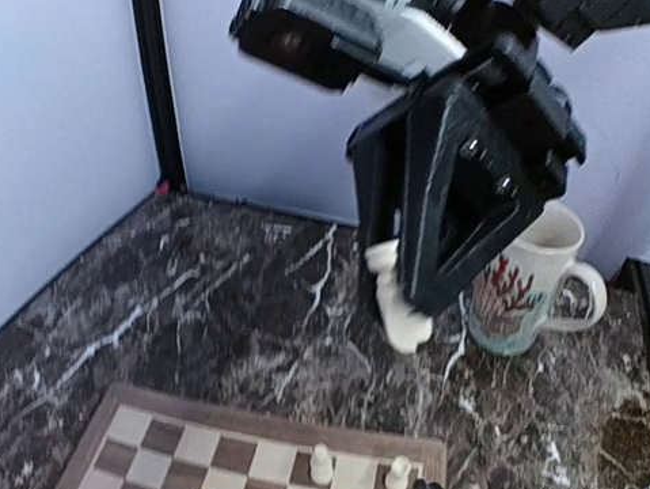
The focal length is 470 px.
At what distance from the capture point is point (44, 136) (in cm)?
50.7

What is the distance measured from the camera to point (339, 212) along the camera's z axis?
2.315 feet

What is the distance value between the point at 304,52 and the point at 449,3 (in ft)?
0.326

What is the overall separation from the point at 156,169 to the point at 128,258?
22.9 centimetres

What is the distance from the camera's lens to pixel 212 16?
23.59 inches

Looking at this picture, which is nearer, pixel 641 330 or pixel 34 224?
pixel 641 330

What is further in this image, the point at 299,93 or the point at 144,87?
the point at 144,87

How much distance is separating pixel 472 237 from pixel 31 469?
40.3 cm

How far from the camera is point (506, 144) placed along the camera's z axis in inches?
7.03

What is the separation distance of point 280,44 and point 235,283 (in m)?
0.391

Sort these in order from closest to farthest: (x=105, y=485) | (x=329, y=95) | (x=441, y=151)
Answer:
(x=441, y=151) → (x=105, y=485) → (x=329, y=95)

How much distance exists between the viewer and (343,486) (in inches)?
11.91

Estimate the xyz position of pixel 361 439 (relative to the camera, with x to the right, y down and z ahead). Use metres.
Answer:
(0.029, 0.148, 0.333)

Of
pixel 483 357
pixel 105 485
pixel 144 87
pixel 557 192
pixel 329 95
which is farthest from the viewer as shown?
pixel 144 87

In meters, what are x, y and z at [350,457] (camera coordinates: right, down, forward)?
(0.020, 0.158, 0.322)

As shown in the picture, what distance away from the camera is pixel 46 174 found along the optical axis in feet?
1.719

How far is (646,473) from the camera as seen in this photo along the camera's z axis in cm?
31.1

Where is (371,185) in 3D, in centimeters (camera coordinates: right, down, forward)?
(1.9, -2.4, 18.6)

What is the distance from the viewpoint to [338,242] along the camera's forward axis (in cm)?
59.1

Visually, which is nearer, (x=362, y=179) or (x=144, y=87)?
(x=362, y=179)

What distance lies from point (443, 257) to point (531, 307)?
259 mm

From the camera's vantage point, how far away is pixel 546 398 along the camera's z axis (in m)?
0.390

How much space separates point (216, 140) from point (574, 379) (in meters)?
0.603
